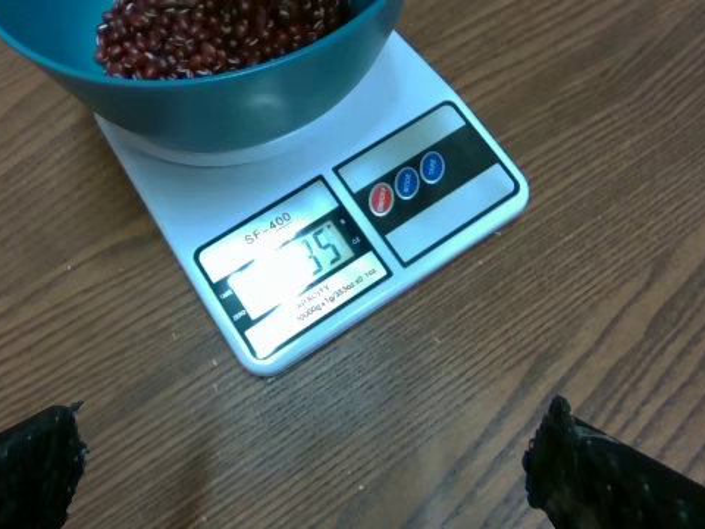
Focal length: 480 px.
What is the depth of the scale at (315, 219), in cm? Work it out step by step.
True size: about 15.1 cm
Opposite edges: (175, 252), (452, 88)
Apparent size = sqrt((452 - 175)^2 + (252 - 88)^2) = 322 px
Depth = focal length * true size / apparent size = 480 * 15.1 / 322 = 22.5 cm
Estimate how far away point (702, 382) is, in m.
0.20
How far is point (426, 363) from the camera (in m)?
0.20
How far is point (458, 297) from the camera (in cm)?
21.4
